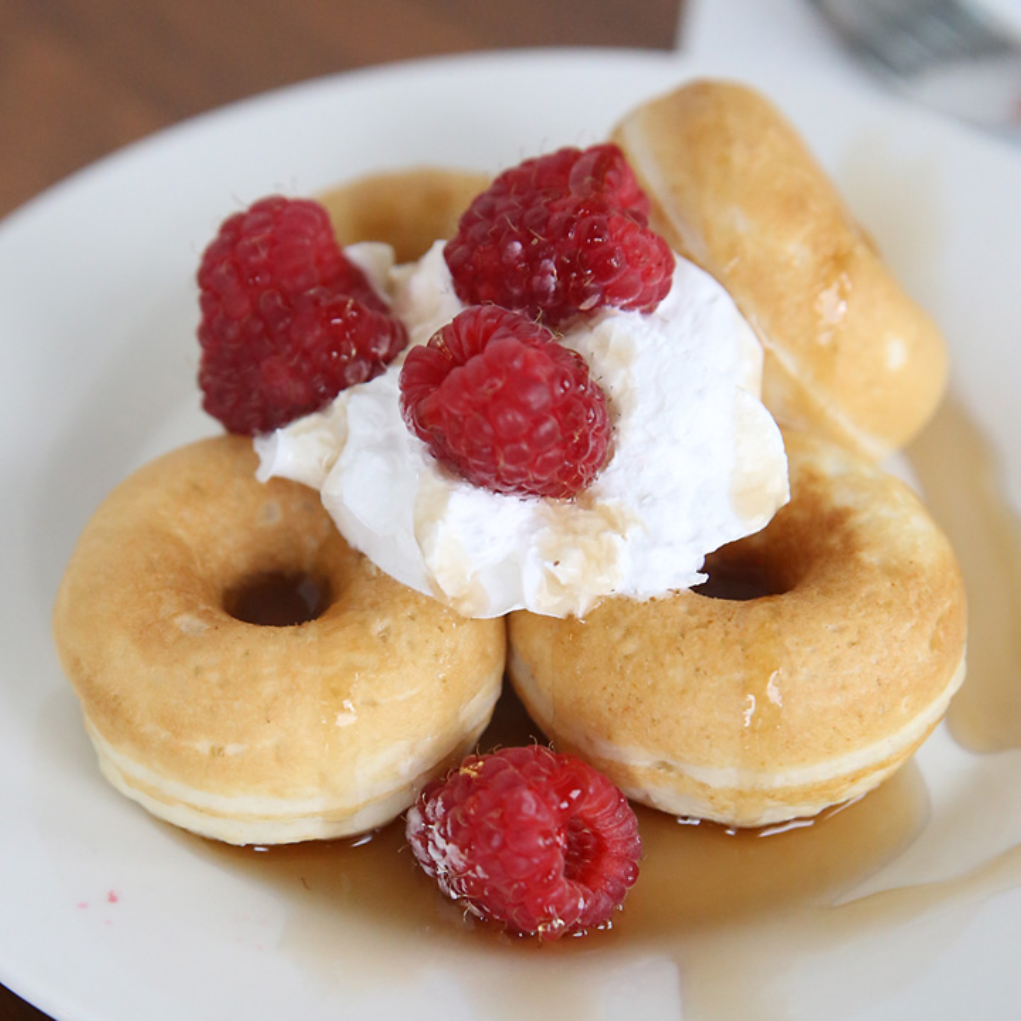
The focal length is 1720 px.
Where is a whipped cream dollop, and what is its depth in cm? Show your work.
Pixel: (587, 536)
Opposite edges: (260, 477), (779, 434)
Apparent span = sqrt((779 - 260)^2 + (477 - 434)^2) = 521 px
Physical span ≈ 5.5 cm
Distance = focal length * physical span / apparent span = 1720 * 5.5 / 521 = 18.2 cm
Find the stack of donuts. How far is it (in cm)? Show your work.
Pixel: (607, 678)
Opposite edges: (90, 735), (933, 409)
Apparent span = sqrt((933 - 90)^2 + (735 - 409)^2) = 904 px
Physical span ≈ 9.7 cm
Distance = focal length * physical span / apparent span = 1720 * 9.7 / 904 = 18.5 cm
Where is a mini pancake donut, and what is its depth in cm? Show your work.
Pixel: (767, 657)
Opposite edges: (559, 746), (959, 572)
Apparent span = sqrt((959 - 559)^2 + (746 - 572)^2) = 436 px
Physical span ≈ 4.6 cm
Distance = focal length * physical span / apparent span = 1720 * 4.6 / 436 = 18.1 cm
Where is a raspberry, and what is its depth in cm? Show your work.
Pixel: (284, 318)
Opposite edges: (278, 426), (289, 199)
Apparent span = sqrt((289 - 278)^2 + (426 - 199)^2) = 227 px
Physical span ≈ 2.5 cm
Distance = focal length * physical span / apparent span = 1720 * 2.5 / 227 = 18.9 cm
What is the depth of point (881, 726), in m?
0.181
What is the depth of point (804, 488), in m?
0.195
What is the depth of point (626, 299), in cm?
18.7
